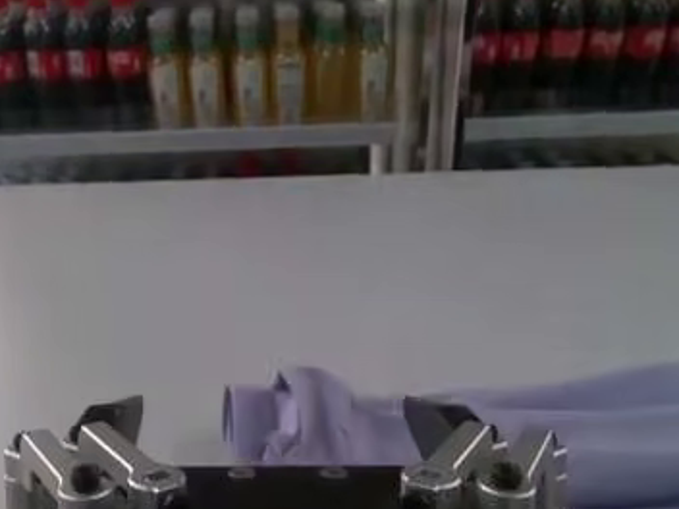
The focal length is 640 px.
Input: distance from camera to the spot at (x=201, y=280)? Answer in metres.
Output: 0.426 m.
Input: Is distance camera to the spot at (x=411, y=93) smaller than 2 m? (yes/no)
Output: Yes.
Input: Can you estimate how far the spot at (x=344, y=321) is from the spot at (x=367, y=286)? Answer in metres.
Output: 0.046 m.
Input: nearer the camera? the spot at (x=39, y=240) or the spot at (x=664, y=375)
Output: The spot at (x=664, y=375).
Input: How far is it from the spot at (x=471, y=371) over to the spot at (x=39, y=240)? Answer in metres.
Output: 0.338 m.
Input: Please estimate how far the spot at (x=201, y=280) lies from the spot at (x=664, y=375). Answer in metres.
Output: 0.267 m.
